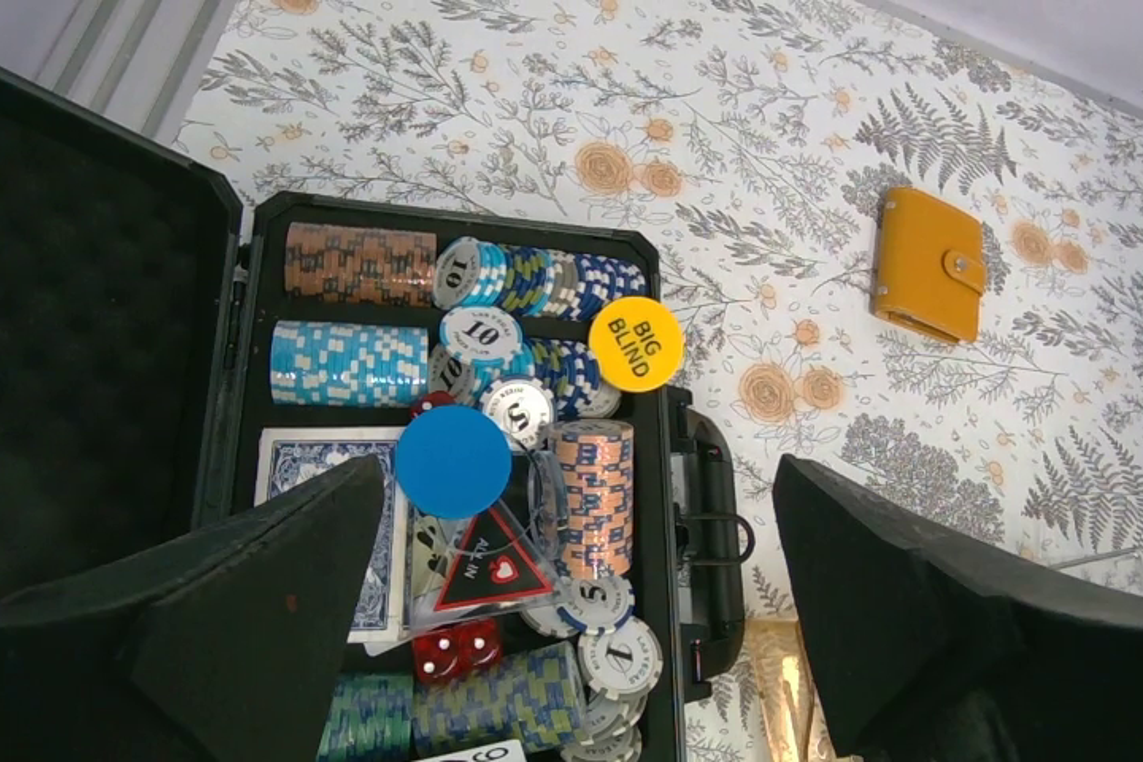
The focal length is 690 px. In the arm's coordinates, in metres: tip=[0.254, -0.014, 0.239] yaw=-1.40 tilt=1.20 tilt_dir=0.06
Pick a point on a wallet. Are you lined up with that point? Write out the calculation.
Wallet: at (932, 269)
Going straight down, the gripper lands at: (487, 540)
Gap right in the picture ≈ 0.312 m
Gap up in the picture ≈ 0.201 m
Picture right, in the arm's axes = (cos(yaw), sin(yaw)) = (cos(-1.40), sin(-1.40)) = (0.170, -0.985)
Picture up, in the arm's axes = (-sin(yaw), cos(yaw)) = (0.985, 0.170)
Move = gap right × picture right + gap up × picture up = 0.312 × (0.170, -0.985) + 0.201 × (0.985, 0.170) = (0.251, -0.273) m
Target = tip + move = (0.254, -0.014) + (0.251, -0.273) = (0.505, -0.287) m
Distance to move = √(0.251² + (-0.273)²) = 0.371 m
Lined up (within 0.02 m)? 0.371 ≥ 0.02, so no
